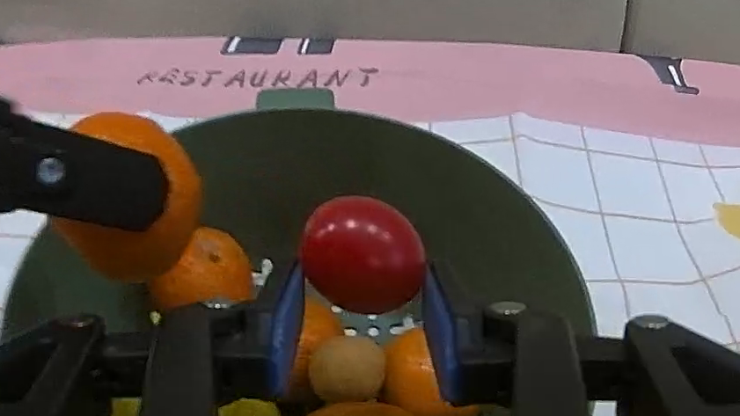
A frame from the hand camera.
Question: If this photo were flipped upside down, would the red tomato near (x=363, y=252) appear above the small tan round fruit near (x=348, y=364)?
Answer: No.

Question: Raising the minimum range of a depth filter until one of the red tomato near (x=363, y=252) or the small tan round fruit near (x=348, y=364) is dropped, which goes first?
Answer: The red tomato.

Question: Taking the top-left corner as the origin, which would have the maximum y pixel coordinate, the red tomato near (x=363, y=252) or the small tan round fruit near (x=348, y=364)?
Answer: The small tan round fruit.

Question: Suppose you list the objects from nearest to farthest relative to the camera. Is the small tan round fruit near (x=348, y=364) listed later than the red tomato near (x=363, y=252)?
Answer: Yes.

